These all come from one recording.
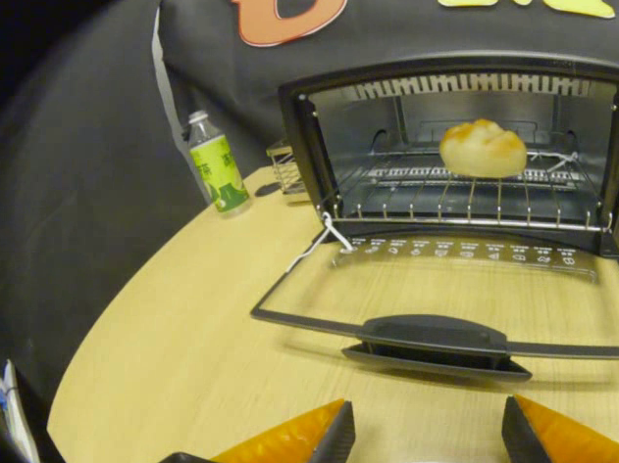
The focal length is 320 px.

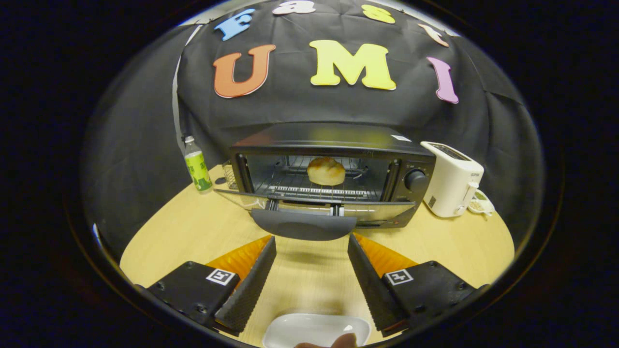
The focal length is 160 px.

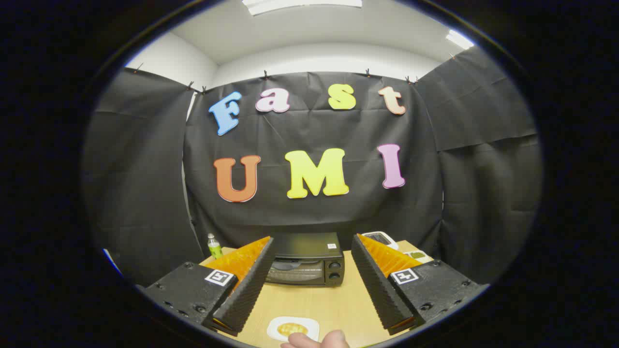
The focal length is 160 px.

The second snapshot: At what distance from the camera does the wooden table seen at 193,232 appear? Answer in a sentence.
The camera's distance to the wooden table seen at 193,232 comes out to 266 mm.
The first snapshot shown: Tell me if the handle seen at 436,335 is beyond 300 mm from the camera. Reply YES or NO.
NO
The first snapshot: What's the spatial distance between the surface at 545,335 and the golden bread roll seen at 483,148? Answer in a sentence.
The straight-line distance between the surface at 545,335 and the golden bread roll seen at 483,148 is 166 mm.
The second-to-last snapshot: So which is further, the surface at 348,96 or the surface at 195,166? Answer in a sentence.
Out of the surface at 348,96 and the surface at 195,166, the one further from the camera is the surface at 348,96.
